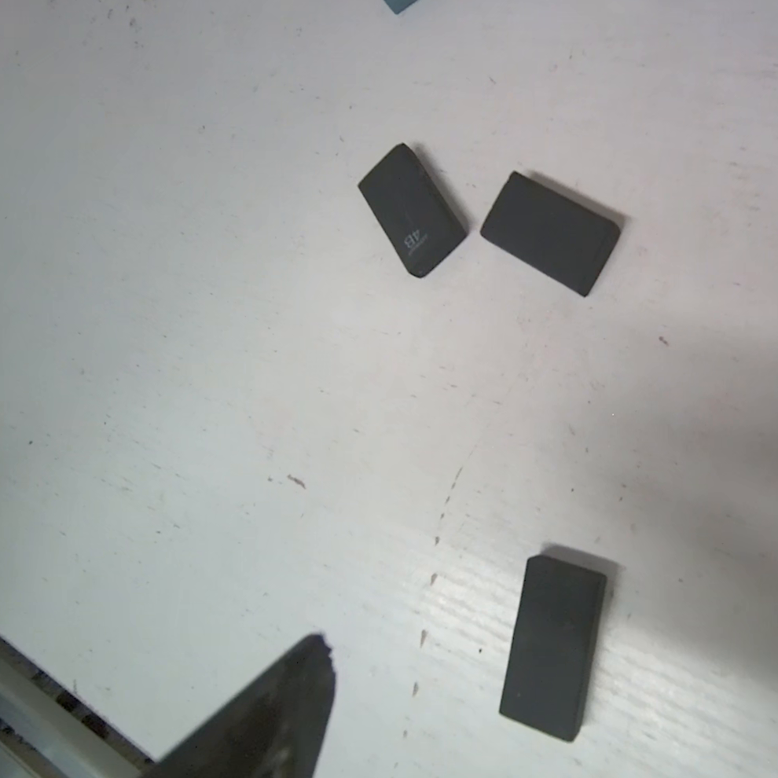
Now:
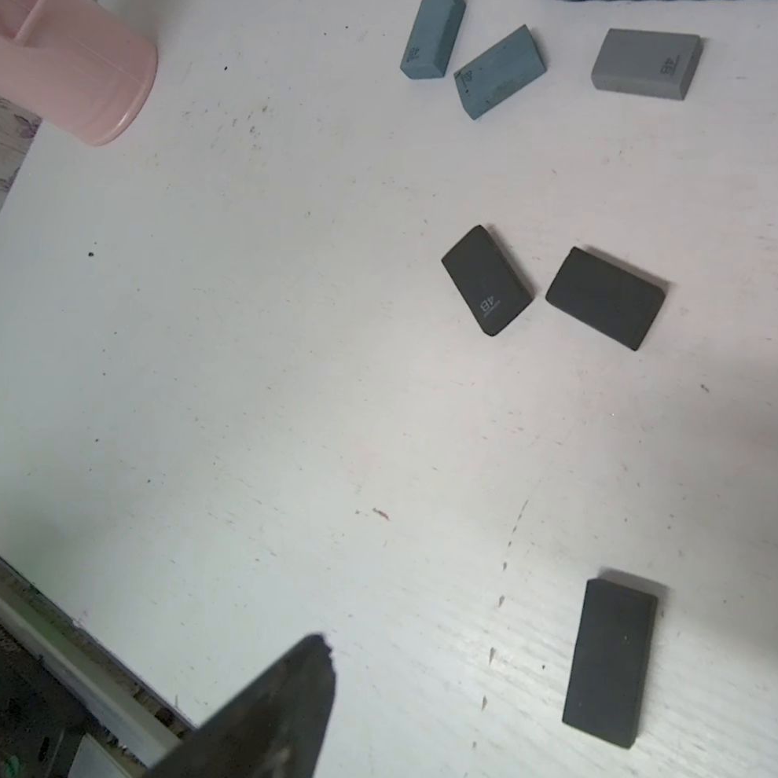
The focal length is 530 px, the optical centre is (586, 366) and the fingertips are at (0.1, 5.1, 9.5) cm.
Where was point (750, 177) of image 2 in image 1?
[721, 91]
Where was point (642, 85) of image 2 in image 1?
out of view
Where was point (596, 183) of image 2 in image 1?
[541, 95]
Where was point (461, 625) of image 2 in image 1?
[389, 605]
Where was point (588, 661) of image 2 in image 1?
[528, 647]
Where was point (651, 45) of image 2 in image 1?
out of view
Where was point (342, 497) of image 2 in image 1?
[252, 463]
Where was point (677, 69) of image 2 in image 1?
out of view
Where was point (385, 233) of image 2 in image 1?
[293, 152]
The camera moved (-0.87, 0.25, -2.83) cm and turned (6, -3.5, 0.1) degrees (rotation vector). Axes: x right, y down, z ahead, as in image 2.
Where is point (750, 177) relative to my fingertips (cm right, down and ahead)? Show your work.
Match in image 1: (721, 91)
Lens distortion: small
Without the rotation = (721, 91) rotated by (-6, 3.5, -0.1) degrees = (748, 154)
Shift in y = 154 - 177 = -23 px
Pixels from centre = 154 - 366 = -212 px
Depth = (focal length · move down - pixels from centre · move ahead) / shift = (530 · 0.25 - (-212) · (-2.83)) / (-23) = (132.5 - 599.96) / (-23) = -467.46 / (-23) = 20.3 cm
Right of the camera ≈ 6.2 cm
Down from the camera ≈ -6.7 cm
Offset = (right, down, depth) - fingertips = (6.2, -6.7, 20.3) - (0.1, 5.1, 9.5) = (6.1, -11.8, 10.8) cm
Would closing now pinch that exact spot? no
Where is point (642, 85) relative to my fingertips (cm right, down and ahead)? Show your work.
Match in image 1: out of view, so can't triangulate
Depth ≈ 23.4 cm
Right of the camera ≈ 2.4 cm
Down from the camera ≈ -11.6 cm
Offset = (right, down, depth) - fingertips = (2.4, -11.6, 23.4) - (0.1, 5.1, 9.5) = (2.3, -16.7, 13.9) cm
Would closing now pinch that exact spot? no
